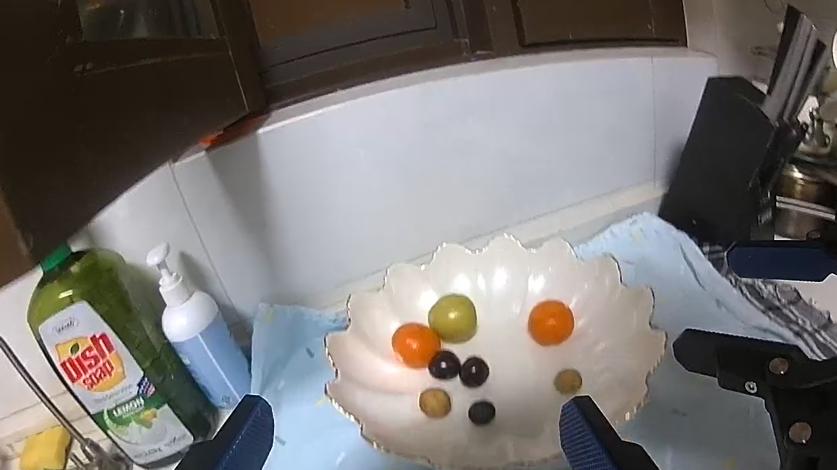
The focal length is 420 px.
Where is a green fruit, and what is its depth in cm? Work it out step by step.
Pixel: (452, 317)
Endpoints: (428, 318), (477, 318)
Size in pixels = 477 - 428 = 49 px
True size ~ 4.7 cm
Distance from the camera = focal length * true size / size in pixels = 420 * 4.7 / 49 = 40.3 cm
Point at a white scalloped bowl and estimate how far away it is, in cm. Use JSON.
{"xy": [617, 316], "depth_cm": 34.2}
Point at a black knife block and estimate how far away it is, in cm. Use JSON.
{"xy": [732, 168], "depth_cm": 36.6}
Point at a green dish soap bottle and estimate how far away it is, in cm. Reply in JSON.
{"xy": [104, 357], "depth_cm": 27.0}
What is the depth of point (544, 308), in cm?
37.3
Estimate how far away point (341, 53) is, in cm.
45.5
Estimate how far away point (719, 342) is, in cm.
11.7
